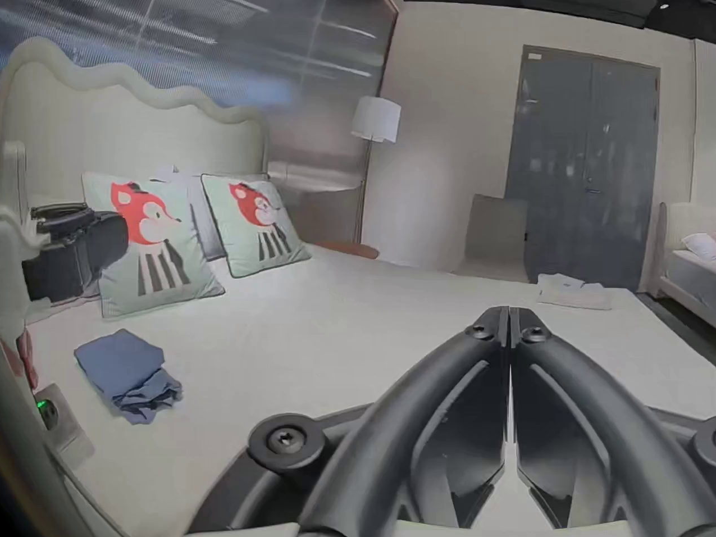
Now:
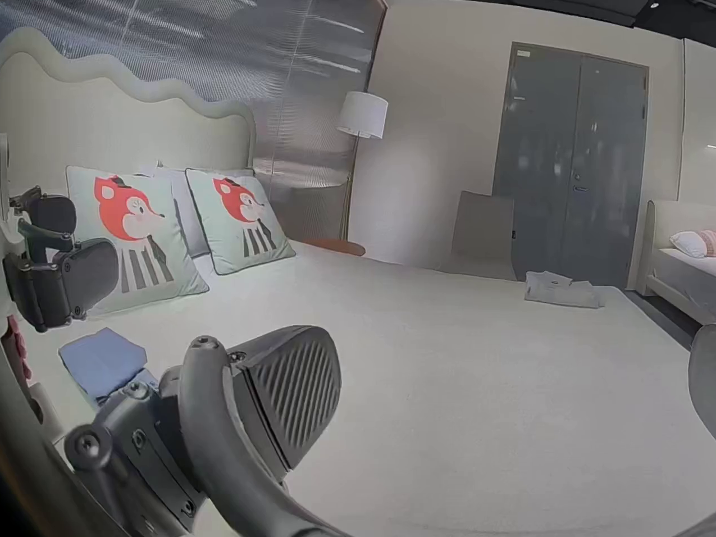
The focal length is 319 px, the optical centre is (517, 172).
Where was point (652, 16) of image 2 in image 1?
[662, 17]
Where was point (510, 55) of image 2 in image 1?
[521, 58]
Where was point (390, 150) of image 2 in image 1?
[403, 153]
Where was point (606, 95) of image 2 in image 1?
[617, 97]
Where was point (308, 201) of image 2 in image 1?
[322, 204]
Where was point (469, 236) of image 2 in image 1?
[482, 239]
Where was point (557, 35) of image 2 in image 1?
[568, 37]
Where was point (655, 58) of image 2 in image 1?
[666, 59]
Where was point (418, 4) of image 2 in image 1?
[429, 8]
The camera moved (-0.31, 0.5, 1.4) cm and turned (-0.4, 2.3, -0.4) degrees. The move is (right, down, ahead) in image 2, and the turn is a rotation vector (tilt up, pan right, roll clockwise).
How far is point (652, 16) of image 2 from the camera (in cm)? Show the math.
In image 1: (662, 17)
Lens distortion: too large to triangulate
Estimated depth ≈ 315.0 cm
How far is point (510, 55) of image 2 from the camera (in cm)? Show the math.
In image 1: (521, 58)
Lens distortion: small
Corrected for the turn = (521, 58) rotated by (0.4, -2.3, 0.4) degrees = (509, 55)
Shift in x = 509 − 510 = -1 px, too small to triangulate
Estimated depth ≈ 301.7 cm
